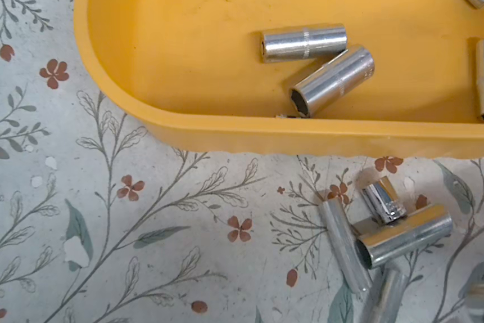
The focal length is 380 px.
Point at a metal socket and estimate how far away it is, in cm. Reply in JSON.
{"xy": [349, 67], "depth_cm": 21.1}
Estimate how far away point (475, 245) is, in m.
0.205
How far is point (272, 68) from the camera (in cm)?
22.0
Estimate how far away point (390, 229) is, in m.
0.196
